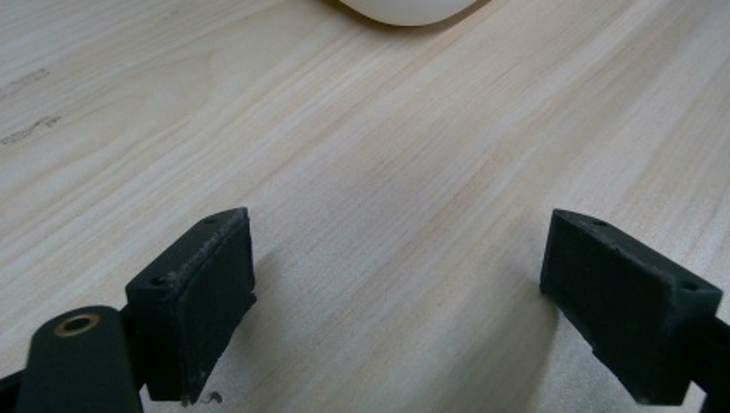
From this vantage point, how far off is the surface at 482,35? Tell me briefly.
The camera is 162 millimetres from the surface at 482,35.
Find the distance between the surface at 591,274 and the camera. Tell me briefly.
I'd say 74 millimetres.
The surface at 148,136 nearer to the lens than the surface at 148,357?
No
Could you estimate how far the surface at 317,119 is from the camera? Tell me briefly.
That's 141 millimetres.
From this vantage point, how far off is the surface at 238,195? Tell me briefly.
It's 126 millimetres away.
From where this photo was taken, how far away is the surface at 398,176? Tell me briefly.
128 millimetres.
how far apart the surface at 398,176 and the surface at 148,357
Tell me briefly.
~88 millimetres
